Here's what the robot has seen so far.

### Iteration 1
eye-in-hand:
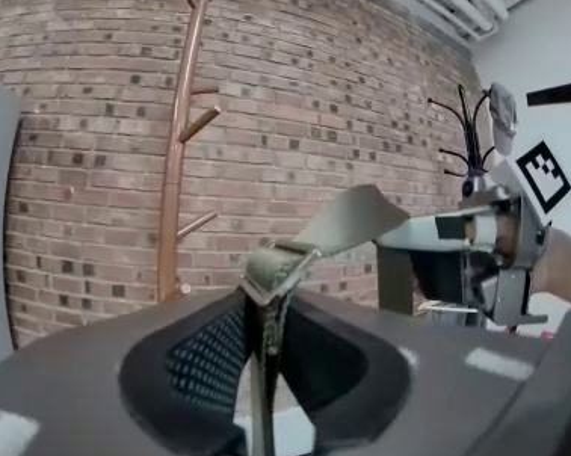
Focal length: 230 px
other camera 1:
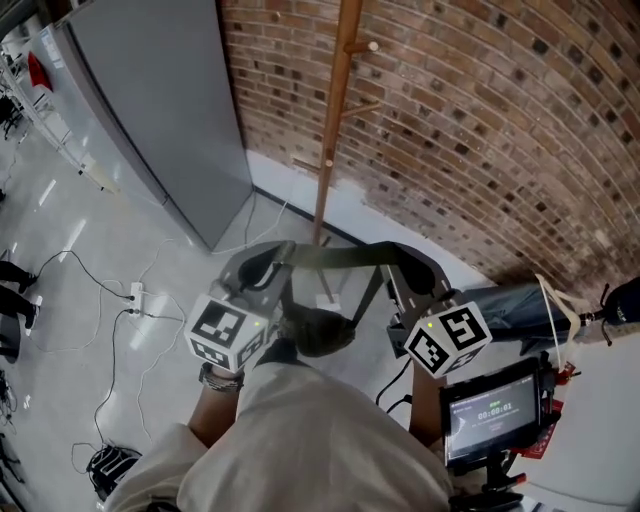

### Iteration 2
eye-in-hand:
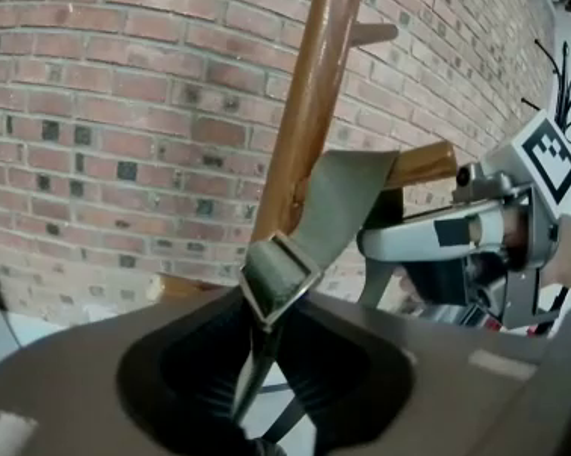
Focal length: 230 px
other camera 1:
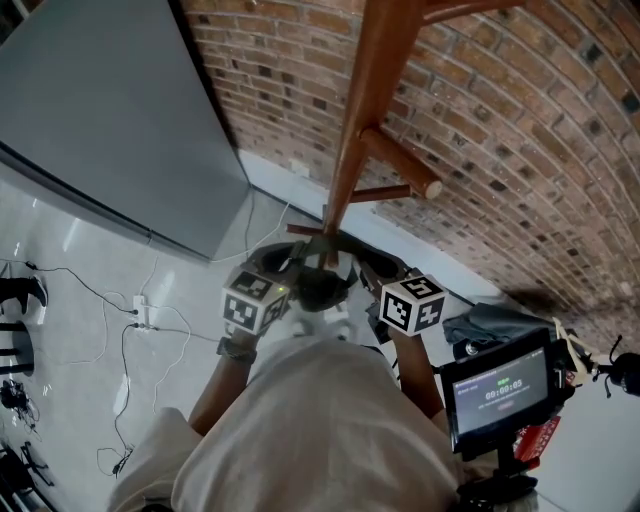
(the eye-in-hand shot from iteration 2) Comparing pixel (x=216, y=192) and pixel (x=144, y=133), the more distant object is pixel (x=216, y=192).
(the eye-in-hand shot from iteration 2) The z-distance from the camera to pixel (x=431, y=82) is 0.530 metres.
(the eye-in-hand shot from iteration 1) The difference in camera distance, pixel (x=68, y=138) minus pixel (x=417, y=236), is 0.325 metres.
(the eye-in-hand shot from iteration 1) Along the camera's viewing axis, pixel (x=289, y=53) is 0.744 metres out.
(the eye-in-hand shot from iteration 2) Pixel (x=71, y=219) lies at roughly 0.395 metres from the camera.
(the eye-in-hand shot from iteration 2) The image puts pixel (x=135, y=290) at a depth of 0.545 metres.
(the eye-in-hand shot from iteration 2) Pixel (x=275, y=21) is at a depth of 0.336 metres.
